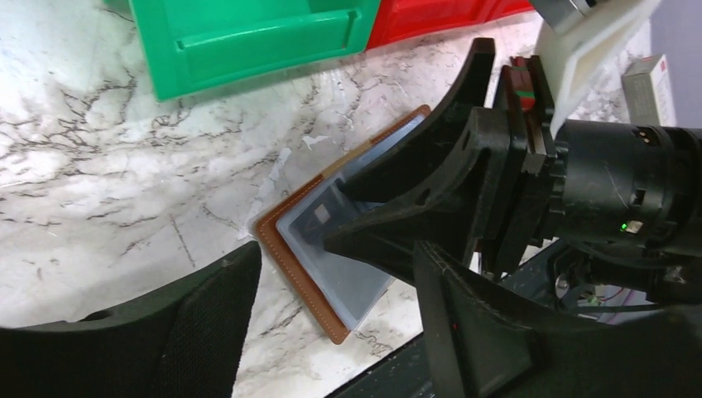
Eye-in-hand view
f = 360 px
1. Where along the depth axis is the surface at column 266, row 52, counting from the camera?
0.175 m
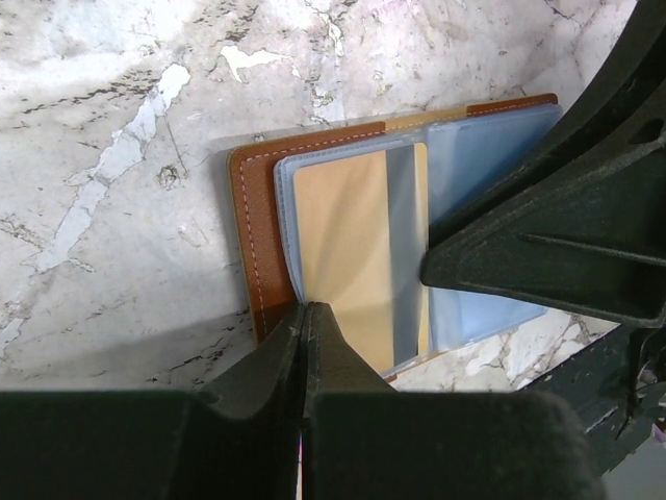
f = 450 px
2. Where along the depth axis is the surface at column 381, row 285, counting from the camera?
0.161 m
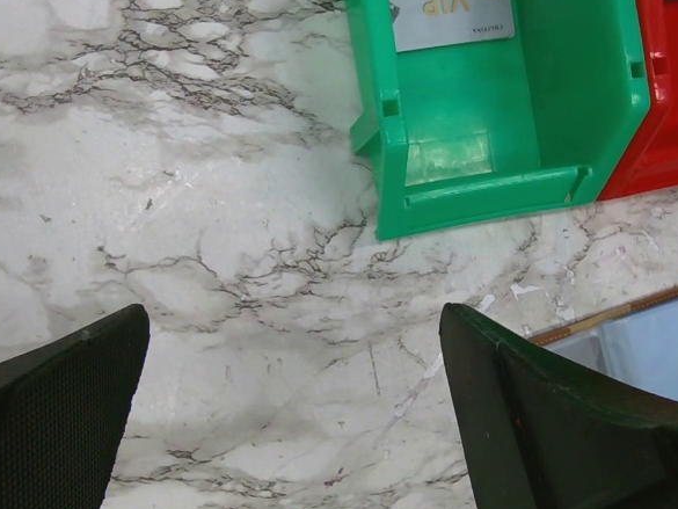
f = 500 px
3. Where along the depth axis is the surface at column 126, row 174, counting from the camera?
0.269 m
